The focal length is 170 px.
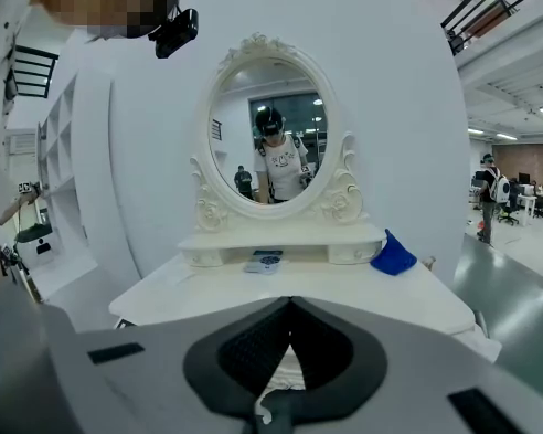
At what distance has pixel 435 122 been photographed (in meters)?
0.415

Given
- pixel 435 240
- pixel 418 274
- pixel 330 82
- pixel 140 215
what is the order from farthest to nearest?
pixel 140 215 > pixel 435 240 > pixel 330 82 > pixel 418 274

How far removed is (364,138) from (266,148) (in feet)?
1.176

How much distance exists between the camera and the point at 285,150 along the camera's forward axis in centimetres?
58.2

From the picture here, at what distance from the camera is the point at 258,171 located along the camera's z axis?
2.040 ft

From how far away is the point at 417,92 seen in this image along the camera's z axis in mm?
402

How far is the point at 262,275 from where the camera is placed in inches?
20.23

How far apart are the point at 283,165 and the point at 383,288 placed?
1.676ft

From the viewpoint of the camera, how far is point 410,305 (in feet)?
0.913

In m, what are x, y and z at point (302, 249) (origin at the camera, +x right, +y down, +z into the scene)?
(0.117, 0.121, 0.613)

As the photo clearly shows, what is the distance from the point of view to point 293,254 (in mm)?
609

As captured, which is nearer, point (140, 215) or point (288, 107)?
point (288, 107)

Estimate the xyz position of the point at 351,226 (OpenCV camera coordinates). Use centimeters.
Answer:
(28.0, 3.6, 54.4)

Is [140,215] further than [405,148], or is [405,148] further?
[140,215]

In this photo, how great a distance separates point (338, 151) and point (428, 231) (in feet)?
1.682

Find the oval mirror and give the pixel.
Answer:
(270,136)

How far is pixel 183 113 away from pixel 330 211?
0.733 meters

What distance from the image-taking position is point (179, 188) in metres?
0.709
